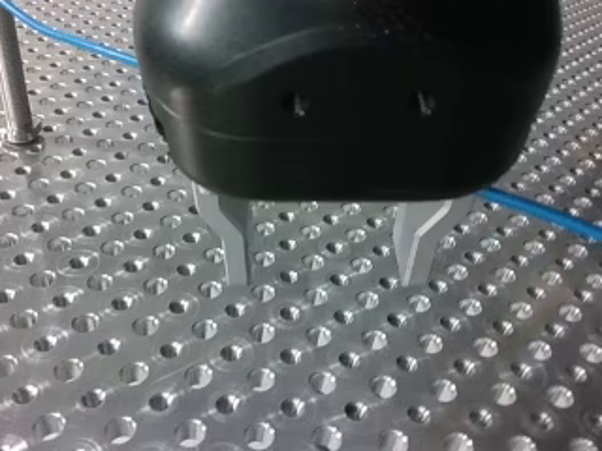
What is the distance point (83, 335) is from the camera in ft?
0.618

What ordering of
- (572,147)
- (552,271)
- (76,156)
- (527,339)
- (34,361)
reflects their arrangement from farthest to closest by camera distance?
1. (572,147)
2. (76,156)
3. (552,271)
4. (527,339)
5. (34,361)

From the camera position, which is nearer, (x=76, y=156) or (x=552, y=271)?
(x=552, y=271)

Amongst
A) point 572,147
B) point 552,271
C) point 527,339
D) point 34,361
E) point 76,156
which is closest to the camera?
point 34,361

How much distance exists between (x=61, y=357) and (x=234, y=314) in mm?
59

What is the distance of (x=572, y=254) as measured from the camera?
0.849ft

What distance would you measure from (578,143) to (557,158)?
2.9 cm

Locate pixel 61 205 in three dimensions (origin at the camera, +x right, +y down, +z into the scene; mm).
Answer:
(-102, -8, 242)

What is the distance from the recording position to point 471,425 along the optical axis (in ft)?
0.588

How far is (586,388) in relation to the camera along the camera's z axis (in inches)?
7.77

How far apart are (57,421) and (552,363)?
6.49 inches

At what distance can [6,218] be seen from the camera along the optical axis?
0.231 m

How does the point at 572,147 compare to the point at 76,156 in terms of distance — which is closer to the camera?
the point at 76,156

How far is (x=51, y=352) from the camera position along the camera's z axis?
0.595 ft

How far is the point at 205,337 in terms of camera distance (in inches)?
7.66

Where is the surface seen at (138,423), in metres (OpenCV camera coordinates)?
(-0.048, 0.058, 0.165)

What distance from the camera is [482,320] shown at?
0.714 feet

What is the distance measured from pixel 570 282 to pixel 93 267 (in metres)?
0.193

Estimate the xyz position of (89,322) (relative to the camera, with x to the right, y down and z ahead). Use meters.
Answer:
(-0.073, 0.033, 0.194)

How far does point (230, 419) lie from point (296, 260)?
3.12 inches

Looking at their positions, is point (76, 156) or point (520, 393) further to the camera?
point (76, 156)

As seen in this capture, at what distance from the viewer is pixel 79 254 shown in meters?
0.220

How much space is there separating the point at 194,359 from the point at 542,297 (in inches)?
5.61
